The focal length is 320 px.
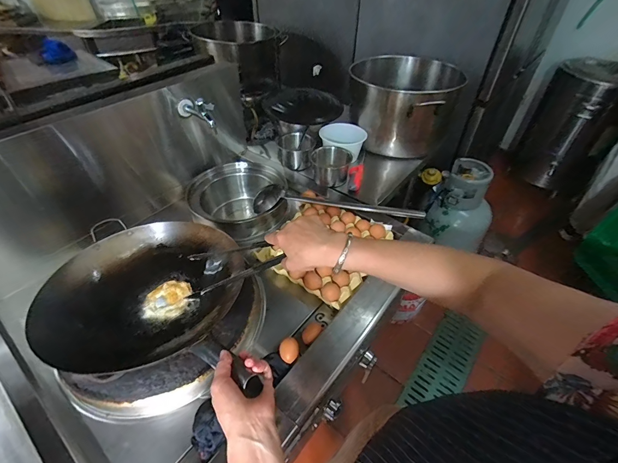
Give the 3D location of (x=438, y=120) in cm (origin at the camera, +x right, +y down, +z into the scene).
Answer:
(43.9, -37.8, 107.9)

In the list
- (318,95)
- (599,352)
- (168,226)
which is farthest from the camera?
(318,95)

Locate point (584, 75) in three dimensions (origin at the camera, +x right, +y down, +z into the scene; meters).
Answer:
(1.337, -0.759, 1.540)

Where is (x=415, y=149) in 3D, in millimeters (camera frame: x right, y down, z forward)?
(400, -310, 1196)

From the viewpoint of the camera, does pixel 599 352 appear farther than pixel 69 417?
No

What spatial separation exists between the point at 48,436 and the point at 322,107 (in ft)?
3.77

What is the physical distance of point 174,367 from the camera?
0.57 metres

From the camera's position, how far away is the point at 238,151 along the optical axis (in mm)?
1239

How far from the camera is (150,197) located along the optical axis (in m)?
1.12

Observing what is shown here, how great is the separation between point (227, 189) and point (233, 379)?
2.383 ft

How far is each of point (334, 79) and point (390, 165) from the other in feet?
2.62

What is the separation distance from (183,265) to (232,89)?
2.350 feet

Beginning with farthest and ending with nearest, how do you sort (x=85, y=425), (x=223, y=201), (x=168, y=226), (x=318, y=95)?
(x=318, y=95), (x=223, y=201), (x=168, y=226), (x=85, y=425)

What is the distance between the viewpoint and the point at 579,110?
63.88 inches

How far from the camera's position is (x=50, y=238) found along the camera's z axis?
38.40 inches

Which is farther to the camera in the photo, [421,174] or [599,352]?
[421,174]

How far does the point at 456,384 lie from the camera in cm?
135.1

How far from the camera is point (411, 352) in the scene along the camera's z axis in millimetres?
1447

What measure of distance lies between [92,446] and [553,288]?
0.74m

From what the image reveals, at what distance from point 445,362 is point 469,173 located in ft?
2.73

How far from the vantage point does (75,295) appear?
61.1 cm

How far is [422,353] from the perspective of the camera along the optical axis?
1438mm
